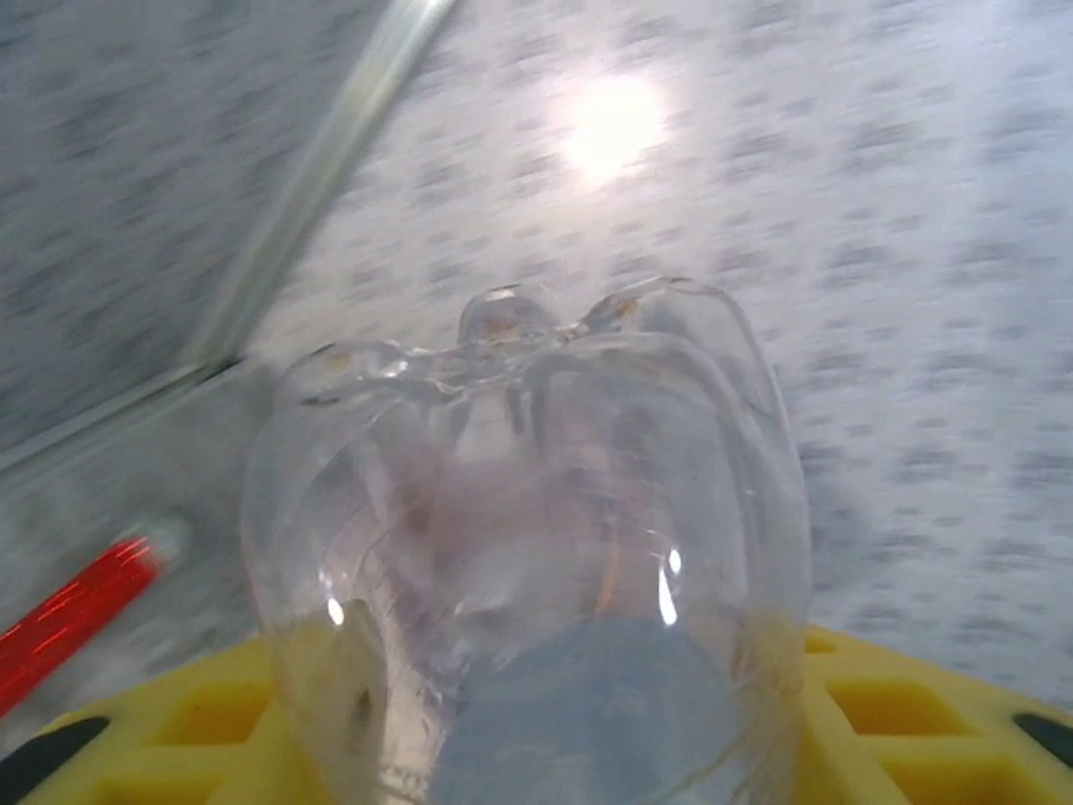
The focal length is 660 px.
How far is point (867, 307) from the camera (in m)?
0.510
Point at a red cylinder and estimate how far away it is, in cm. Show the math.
Location: (76, 612)
Edge pixels: (46, 598), (85, 642)
Apparent size = sqrt((85 - 46)**2 + (642 - 598)**2) = 59 px
Physical size ~ 3.8 cm
Depth = focal length * physical size / apparent size = 660 * 3.8 / 59 = 42.5 cm
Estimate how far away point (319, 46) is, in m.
0.459
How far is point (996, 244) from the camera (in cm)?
46.4
